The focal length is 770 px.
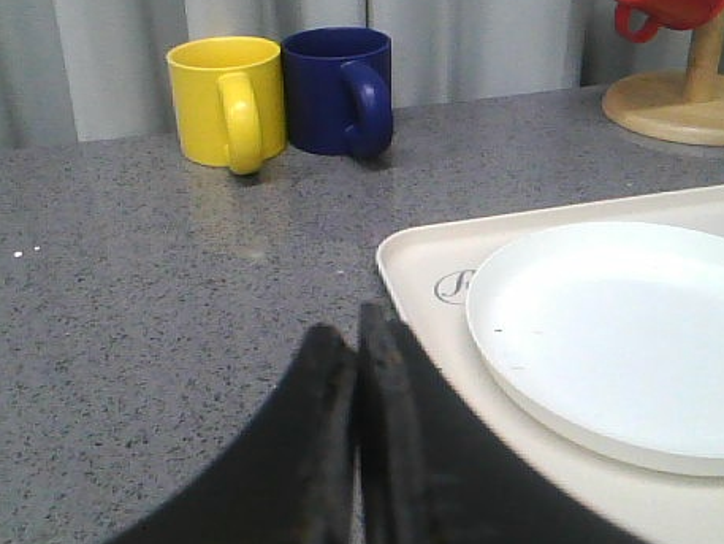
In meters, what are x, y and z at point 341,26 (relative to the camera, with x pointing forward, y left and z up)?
(0.645, 0.017, 0.209)

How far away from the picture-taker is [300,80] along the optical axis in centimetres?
59.0

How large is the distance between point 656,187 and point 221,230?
0.30 m

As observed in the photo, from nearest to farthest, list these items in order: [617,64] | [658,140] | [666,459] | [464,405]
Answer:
[464,405] → [666,459] → [658,140] → [617,64]

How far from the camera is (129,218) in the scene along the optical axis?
539 mm

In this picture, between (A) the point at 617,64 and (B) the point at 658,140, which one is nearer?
(B) the point at 658,140

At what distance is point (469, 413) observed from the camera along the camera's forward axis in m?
0.09

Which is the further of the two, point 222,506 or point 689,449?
point 689,449

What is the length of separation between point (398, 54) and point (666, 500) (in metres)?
0.46

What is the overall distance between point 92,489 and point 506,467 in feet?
0.97

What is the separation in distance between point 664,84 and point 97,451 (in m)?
0.57

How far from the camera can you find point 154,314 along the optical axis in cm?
44.1

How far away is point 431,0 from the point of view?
662 millimetres

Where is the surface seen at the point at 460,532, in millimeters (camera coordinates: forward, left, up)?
(68, -8, -22)

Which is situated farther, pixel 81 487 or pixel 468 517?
pixel 81 487

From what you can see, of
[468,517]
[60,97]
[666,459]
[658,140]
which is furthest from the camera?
[60,97]

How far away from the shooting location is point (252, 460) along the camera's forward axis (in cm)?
8.2

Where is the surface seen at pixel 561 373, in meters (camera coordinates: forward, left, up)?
(0.383, -0.096, -0.048)

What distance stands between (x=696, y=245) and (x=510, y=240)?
0.11m

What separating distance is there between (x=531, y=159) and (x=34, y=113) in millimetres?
427

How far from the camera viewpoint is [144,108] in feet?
2.18

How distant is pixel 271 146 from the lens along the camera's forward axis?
1.996ft

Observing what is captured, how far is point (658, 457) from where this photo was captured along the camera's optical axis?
326 mm
